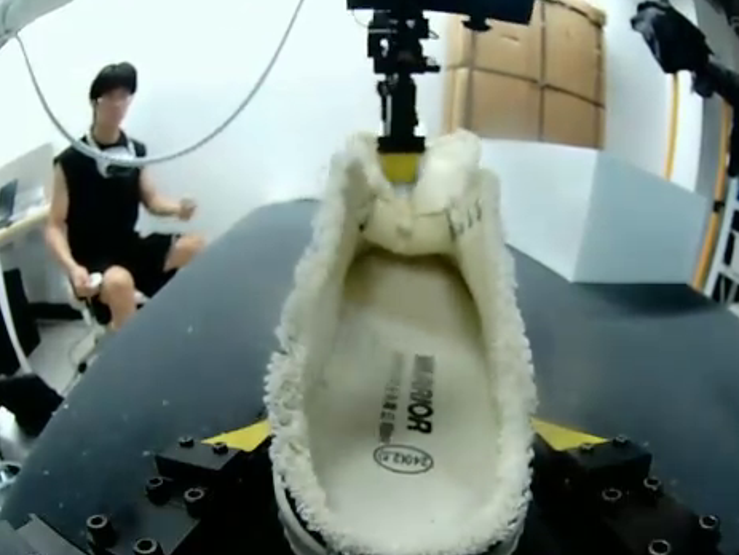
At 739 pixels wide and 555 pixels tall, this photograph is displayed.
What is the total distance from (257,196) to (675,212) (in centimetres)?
152.2

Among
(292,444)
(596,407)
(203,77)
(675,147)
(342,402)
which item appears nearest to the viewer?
(292,444)

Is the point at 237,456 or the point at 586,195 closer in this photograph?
the point at 237,456

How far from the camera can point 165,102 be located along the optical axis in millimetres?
1268

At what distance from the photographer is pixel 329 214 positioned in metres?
0.122

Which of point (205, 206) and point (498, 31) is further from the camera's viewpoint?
point (205, 206)

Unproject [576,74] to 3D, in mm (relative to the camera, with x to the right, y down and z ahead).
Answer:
(949, -1008, 1176)

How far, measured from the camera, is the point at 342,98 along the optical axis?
1333mm

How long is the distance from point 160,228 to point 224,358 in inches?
65.76

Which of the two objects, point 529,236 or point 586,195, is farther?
point 529,236

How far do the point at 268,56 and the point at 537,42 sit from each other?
1203 mm

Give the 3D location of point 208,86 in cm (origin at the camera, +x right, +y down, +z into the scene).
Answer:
(-76.7, -89.2, 126.5)

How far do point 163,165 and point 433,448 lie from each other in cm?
177.3

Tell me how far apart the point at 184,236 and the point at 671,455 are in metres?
1.471

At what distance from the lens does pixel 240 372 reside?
0.529 ft

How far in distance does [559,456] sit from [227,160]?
5.347 ft

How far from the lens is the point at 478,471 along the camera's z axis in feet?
0.256

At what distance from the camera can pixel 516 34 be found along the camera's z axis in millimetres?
1122

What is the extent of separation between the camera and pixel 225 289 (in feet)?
0.844

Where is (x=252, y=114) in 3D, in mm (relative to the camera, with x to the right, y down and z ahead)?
(-536, -737, 1335)

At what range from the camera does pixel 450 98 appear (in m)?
1.272

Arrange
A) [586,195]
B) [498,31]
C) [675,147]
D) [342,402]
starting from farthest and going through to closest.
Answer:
[498,31]
[675,147]
[586,195]
[342,402]

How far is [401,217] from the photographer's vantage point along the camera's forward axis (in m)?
0.174
